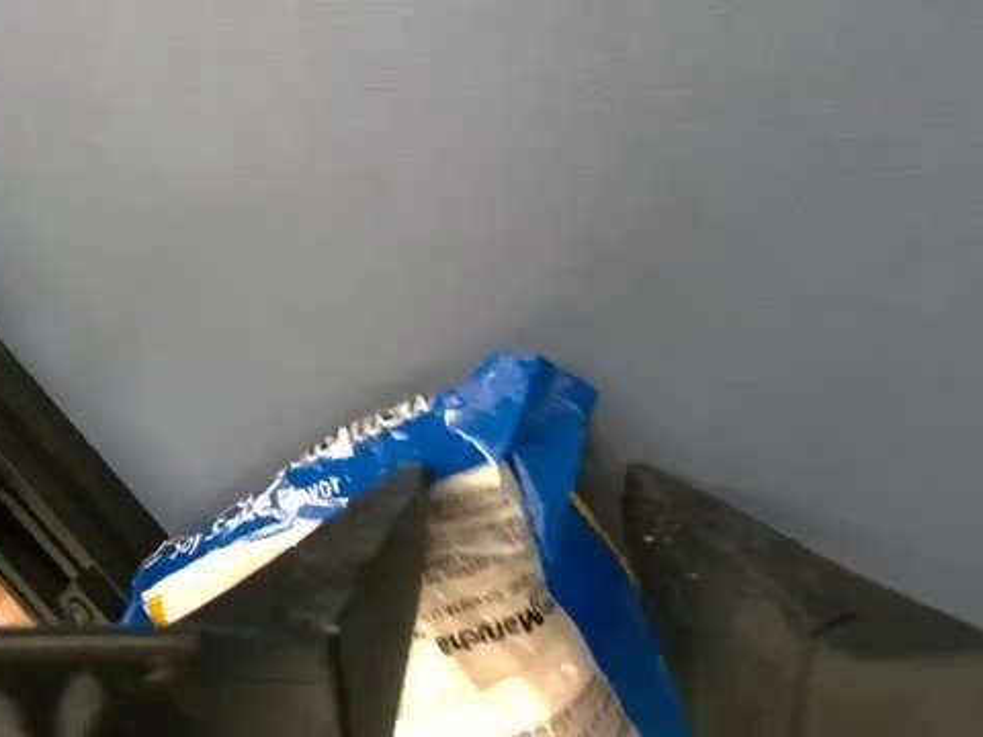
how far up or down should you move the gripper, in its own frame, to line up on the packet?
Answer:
down 1.4 centimetres
